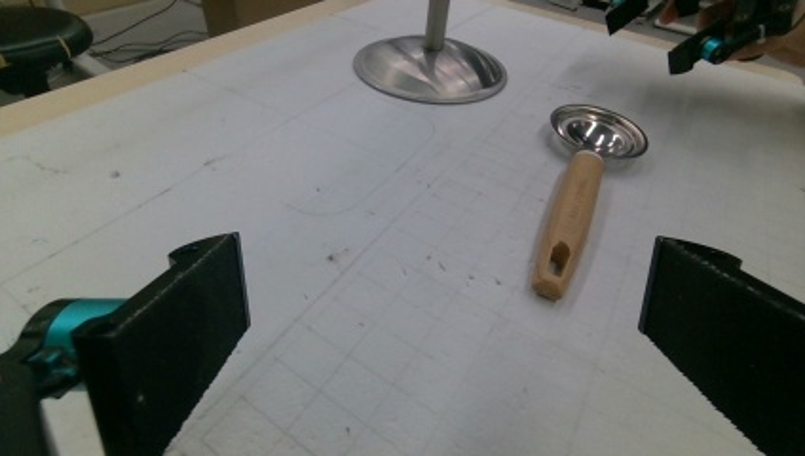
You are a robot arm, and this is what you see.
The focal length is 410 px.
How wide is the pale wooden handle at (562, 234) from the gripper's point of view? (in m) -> 0.021 m.
